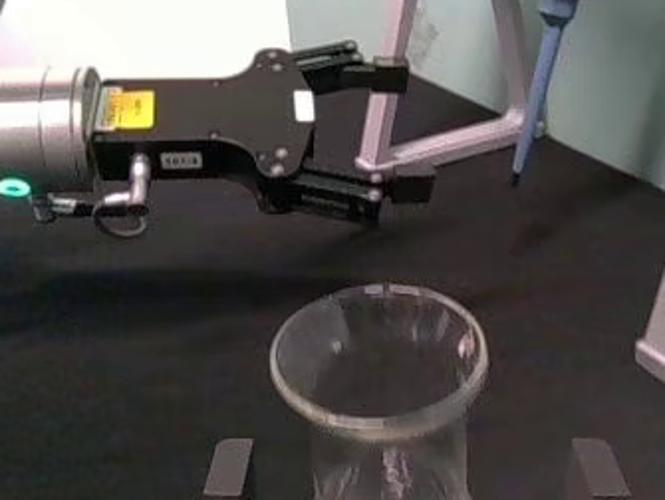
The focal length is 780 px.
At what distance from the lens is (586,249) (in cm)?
47.8

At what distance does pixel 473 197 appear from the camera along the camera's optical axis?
550mm

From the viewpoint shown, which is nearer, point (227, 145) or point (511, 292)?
point (227, 145)

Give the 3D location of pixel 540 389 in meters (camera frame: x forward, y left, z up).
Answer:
(0.368, -0.099, -0.066)

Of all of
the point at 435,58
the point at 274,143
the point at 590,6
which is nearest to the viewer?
the point at 274,143

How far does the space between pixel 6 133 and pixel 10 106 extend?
0.039 ft

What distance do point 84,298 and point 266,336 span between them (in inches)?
4.84

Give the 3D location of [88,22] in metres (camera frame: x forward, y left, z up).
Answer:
(1.005, 0.312, 0.292)

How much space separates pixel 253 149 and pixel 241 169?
0.048 feet

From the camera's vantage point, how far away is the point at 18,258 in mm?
522

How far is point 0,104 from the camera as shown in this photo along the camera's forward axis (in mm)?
333

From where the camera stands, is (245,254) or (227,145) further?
(245,254)

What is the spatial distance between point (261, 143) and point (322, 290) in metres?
0.138

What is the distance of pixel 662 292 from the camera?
36.1 centimetres

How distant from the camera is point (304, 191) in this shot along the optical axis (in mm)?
338

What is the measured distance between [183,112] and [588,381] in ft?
0.746

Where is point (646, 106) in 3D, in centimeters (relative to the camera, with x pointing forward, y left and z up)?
(53.6, -22.2, 10.2)

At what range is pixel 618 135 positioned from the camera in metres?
0.568

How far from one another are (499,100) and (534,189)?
170 millimetres

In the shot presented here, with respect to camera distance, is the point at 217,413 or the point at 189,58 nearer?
the point at 217,413

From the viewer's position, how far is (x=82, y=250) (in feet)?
1.724

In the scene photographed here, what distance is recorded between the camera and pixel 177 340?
42.6 cm

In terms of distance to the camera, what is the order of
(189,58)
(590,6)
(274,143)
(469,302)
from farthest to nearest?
(189,58), (590,6), (469,302), (274,143)
